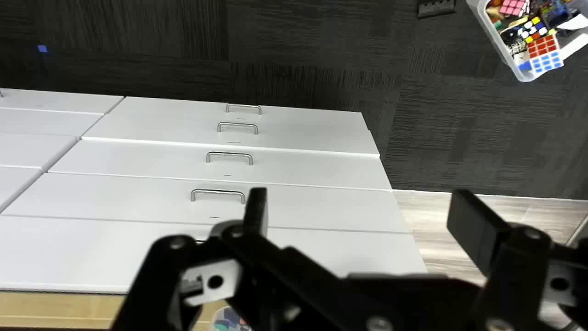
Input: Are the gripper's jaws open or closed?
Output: They are open.
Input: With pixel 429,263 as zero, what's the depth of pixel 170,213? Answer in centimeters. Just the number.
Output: -107.3
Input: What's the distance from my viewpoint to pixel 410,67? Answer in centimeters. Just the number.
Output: 116.5
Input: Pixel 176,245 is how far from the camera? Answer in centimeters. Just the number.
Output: 10.4
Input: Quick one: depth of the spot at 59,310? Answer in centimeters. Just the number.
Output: 47.4
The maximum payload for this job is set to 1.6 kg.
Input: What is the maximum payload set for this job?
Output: 1.6 kg
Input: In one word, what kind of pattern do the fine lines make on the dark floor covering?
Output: Streaks
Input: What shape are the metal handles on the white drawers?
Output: They are straight bars with ends bent at right angles, like a wide, flat U.
